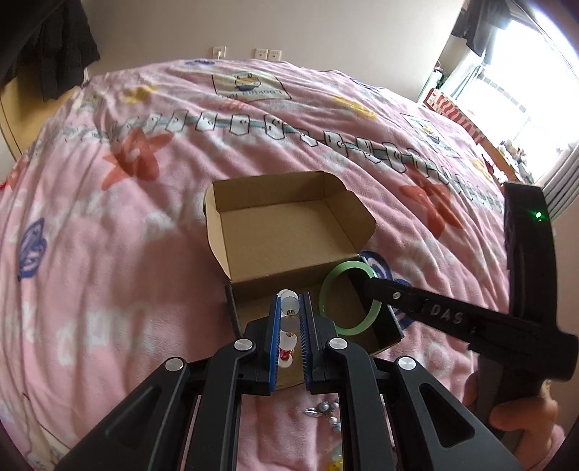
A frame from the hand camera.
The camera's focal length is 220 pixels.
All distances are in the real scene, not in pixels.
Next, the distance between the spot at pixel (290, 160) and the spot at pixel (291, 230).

They're about 4.9 inches apart.

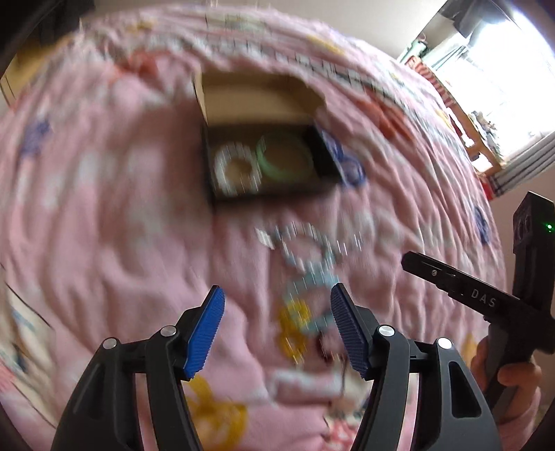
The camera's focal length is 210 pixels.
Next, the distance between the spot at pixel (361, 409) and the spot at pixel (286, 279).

They're about 8.3 inches apart.

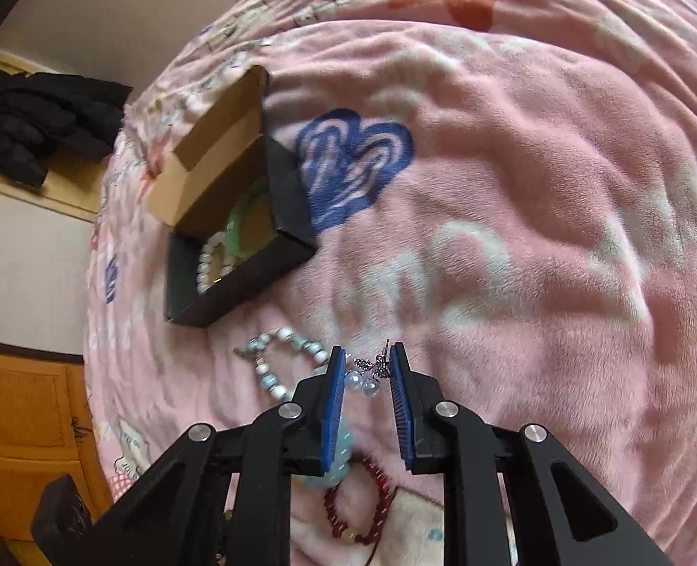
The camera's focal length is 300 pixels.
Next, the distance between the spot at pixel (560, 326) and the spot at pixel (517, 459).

They're about 3.2 inches apart.

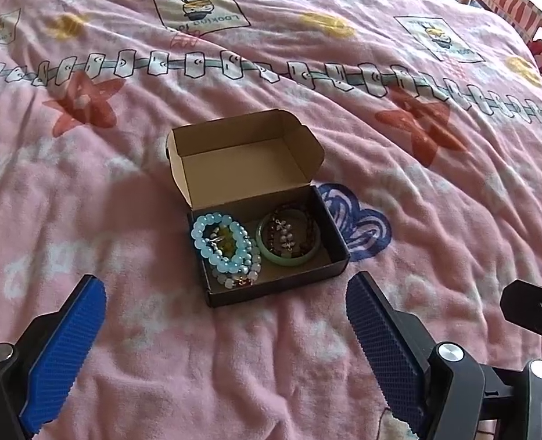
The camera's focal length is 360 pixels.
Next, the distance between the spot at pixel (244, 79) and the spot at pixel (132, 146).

They're about 8.2 inches apart.

